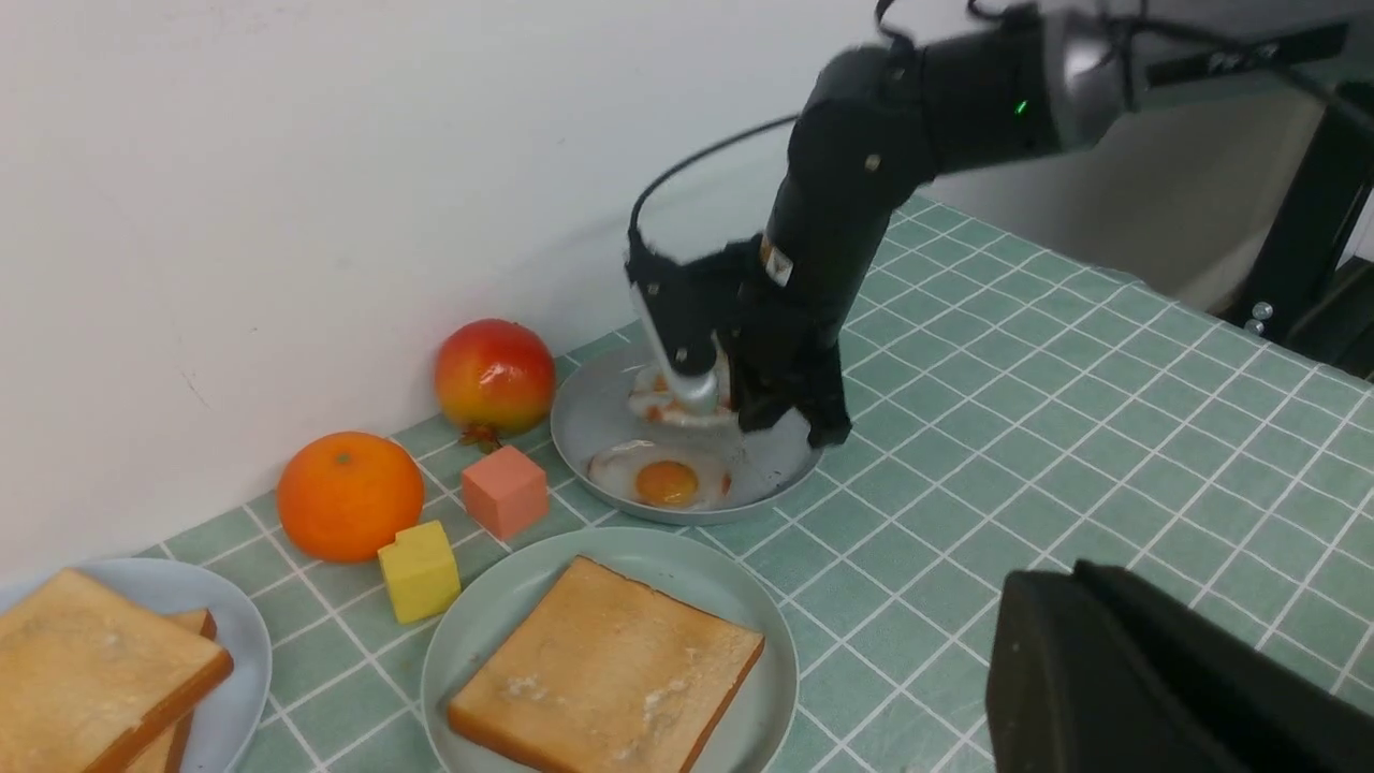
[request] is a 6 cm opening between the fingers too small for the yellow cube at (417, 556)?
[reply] no
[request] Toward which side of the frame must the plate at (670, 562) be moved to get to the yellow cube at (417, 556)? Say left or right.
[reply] left
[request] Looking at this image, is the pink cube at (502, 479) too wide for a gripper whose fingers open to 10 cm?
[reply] no
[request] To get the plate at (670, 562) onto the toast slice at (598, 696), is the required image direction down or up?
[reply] down
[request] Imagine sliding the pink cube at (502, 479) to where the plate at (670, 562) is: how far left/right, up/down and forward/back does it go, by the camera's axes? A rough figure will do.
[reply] right by 10 cm / down by 5 cm / forward by 1 cm
